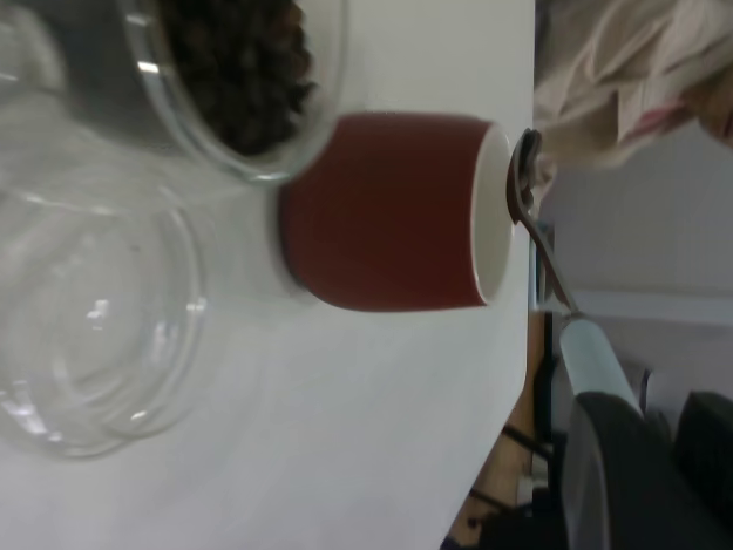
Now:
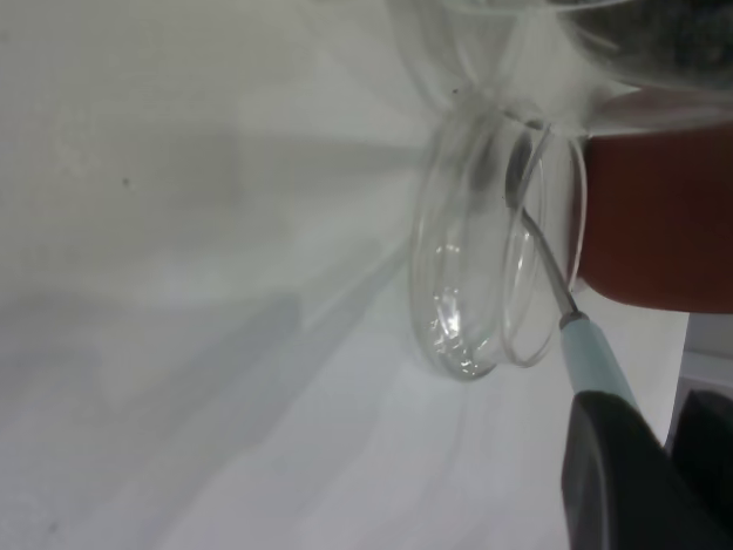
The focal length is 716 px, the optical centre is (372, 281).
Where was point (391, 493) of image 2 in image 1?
out of view
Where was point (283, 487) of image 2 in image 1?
out of view
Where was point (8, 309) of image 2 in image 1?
out of view
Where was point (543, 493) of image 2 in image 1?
[314, 504]
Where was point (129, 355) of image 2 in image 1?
out of view
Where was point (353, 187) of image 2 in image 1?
out of view
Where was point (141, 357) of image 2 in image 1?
out of view
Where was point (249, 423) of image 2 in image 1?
out of view
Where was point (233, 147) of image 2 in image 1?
out of view
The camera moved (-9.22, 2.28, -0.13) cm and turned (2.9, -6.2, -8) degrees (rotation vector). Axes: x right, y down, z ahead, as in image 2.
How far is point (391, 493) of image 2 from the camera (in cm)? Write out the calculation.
In image 1: out of view, so can't triangulate
Depth ≈ 21.0 cm
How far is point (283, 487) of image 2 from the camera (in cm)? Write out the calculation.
In image 1: out of view, so can't triangulate
Depth ≈ 16.2 cm
